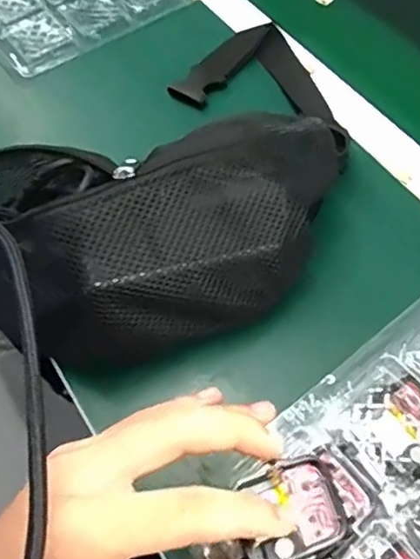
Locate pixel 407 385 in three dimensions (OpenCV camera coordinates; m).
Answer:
(0.098, 0.053, 0.297)

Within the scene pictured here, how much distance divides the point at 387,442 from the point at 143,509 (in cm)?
11.7

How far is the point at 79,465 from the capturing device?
0.245 m

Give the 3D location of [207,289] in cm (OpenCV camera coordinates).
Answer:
(0.0, 0.6, 39.0)

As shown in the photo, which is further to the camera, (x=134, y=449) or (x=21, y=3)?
(x=21, y=3)

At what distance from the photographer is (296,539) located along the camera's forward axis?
250 millimetres

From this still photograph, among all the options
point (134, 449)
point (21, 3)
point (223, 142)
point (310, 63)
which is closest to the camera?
point (134, 449)

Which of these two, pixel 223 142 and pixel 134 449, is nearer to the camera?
pixel 134 449

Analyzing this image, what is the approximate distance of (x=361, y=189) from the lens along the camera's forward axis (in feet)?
1.604

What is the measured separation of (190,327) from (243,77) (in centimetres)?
28.2

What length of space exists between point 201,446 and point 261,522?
3.7 centimetres

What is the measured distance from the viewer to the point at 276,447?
0.265 m

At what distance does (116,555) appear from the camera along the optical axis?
8.90 inches

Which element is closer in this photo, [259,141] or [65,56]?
[259,141]

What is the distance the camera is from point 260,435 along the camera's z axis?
26.1 centimetres

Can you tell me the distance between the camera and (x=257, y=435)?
26.0 cm

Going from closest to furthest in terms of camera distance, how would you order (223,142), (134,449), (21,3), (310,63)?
1. (134,449)
2. (223,142)
3. (310,63)
4. (21,3)

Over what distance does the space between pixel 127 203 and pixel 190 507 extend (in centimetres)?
19.1

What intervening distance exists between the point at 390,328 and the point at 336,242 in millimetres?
183

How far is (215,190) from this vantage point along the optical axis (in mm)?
387

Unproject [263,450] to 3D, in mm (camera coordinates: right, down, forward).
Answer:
(23, 72, 262)

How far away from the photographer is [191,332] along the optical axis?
404 mm

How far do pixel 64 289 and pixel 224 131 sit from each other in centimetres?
14.0
